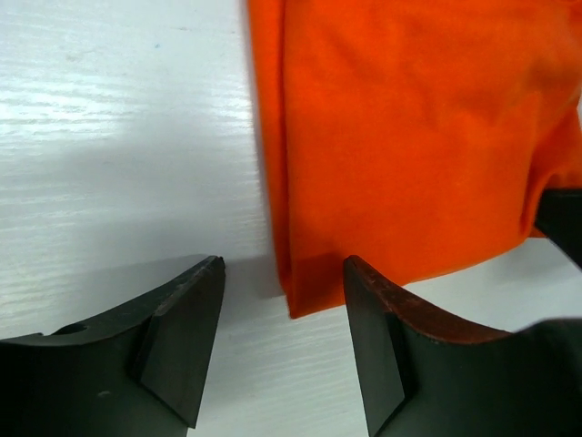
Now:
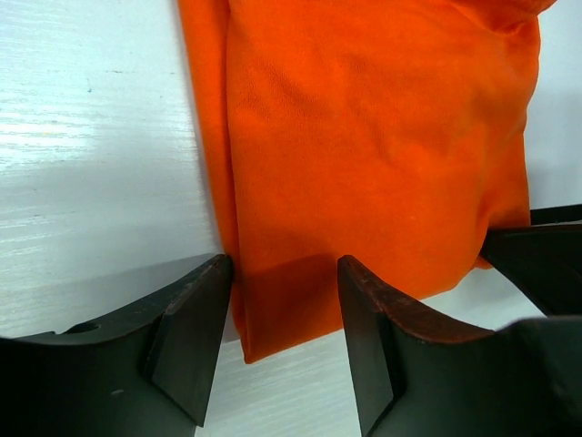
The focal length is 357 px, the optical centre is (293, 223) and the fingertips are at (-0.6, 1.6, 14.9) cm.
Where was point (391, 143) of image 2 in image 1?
[440, 108]
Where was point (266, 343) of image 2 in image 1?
[312, 301]
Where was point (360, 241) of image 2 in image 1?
[404, 208]
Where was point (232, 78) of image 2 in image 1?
[289, 37]
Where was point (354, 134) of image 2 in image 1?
[404, 98]
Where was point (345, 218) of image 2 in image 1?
[393, 184]
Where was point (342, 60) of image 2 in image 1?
[398, 22]
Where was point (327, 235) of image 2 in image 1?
[375, 200]
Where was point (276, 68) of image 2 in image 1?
[333, 28]
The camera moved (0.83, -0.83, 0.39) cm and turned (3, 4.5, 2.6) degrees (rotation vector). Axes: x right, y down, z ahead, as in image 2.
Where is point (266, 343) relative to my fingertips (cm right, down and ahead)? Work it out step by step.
In image 1: (312, 301)
Lens distortion: small
With the camera's turn undone = (312, 301) rotated by (-3, -4.5, -2.6) degrees = (288, 320)
Shift in y = 320 - 343 = -23 px
Pixels from centre = 320 - 223 = 97 px
Depth = (focal length * move down - pixels from centre * move ahead) / shift = (357 * (-0.83) - 97 * 0.39) / (-23) = (-296.31 - 37.83) / (-23) = -334.14 / (-23) = 14.5 cm
Right of the camera = (x - centre x) * depth / focal length = (266 - 293) * 14.5 / 357 = -1.1 cm
Down from the camera = (y - centre y) * depth / focal length = (343 - 223) * 14.5 / 357 = 4.9 cm
Offset = (right, down, depth) - fingertips = (-1.1, 4.9, 14.5) - (-0.6, 1.6, 14.9) = (-0.5, 3.3, -0.4) cm
Would closing now pinch that exact spot? maybe
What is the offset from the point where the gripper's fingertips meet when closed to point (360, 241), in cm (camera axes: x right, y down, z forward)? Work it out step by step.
In image 1: (404, 208)
Lens distortion: small
With the camera's turn undone = (404, 208) rotated by (-3, -4.5, -2.6) degrees = (373, 223)
Shift in y = 223 - 241 = -18 px
Pixels from centre = 223 - 223 = 0 px
Depth = (focal length * move down - pixels from centre * move ahead) / shift = (357 * (-0.83) - 0 * 0.39) / (-18) = (-296.31 - 0) / (-18) = -296.31 / (-18) = 16.5 cm
Right of the camera = (x - centre x) * depth / focal length = (360 - 293) * 16.5 / 357 = 3.1 cm
Down from the camera = (y - centre y) * depth / focal length = (241 - 223) * 16.5 / 357 = 0.8 cm
Offset = (right, down, depth) - fingertips = (3.1, 0.8, 16.5) - (-0.6, 1.6, 14.9) = (3.7, -0.8, 1.6) cm
Would closing now pinch that exact spot? no
